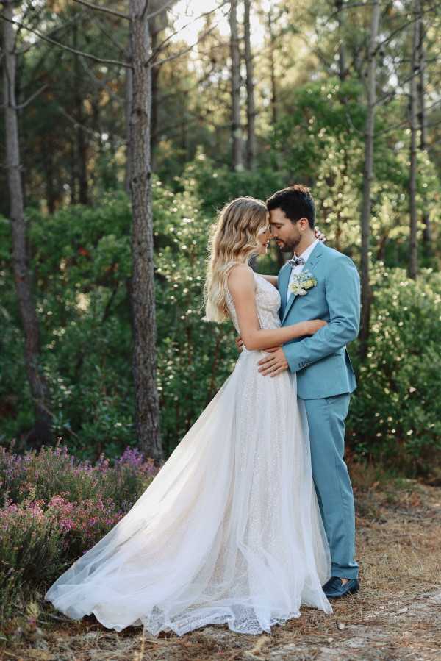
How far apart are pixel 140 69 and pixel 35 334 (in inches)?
185

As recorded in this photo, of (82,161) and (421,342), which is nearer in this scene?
(421,342)

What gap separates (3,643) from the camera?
352 cm

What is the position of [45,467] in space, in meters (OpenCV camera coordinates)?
(-1.27, 0.99, 5.20)

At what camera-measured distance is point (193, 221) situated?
8.04 m

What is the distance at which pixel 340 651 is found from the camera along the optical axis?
355 centimetres

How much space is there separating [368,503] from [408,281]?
9.60 ft

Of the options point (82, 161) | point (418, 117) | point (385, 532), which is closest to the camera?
point (385, 532)

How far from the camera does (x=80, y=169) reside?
18984mm

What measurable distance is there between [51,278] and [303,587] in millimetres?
8320

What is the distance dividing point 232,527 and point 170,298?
4193 mm

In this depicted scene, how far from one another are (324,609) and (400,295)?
5037mm

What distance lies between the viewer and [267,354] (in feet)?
15.0

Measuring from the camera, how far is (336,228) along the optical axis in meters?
10.4

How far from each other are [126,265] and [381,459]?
4160 mm

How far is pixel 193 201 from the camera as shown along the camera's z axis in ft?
28.1

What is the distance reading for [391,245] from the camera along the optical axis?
13.4m

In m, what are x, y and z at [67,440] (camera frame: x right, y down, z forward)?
(-1.96, 1.40, 9.18)

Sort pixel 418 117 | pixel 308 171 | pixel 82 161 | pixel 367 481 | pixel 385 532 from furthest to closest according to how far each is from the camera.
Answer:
pixel 82 161 > pixel 418 117 > pixel 308 171 > pixel 367 481 > pixel 385 532

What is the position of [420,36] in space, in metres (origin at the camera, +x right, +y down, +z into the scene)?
(2.87, -4.23, 10.34)

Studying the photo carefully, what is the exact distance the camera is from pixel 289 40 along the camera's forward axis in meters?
16.0

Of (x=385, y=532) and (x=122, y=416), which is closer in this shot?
(x=385, y=532)
